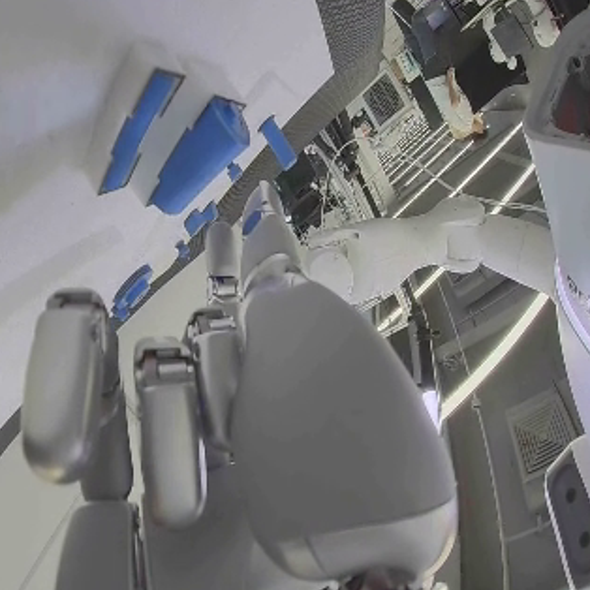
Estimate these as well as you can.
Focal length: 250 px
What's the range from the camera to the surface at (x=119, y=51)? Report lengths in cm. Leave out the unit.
5.8
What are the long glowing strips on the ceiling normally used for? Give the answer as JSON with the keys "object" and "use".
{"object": "ceiling light strips", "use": "lighting up the room"}
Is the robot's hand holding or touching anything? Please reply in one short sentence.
The hand seems to have a small blue piece at the tip of its fingers.
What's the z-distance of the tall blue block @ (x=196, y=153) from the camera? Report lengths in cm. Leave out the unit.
11.3
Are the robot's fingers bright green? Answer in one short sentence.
No, the fingers are grey.
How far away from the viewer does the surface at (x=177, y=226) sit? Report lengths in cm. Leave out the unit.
27.5
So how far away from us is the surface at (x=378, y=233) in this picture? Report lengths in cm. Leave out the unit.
42.4
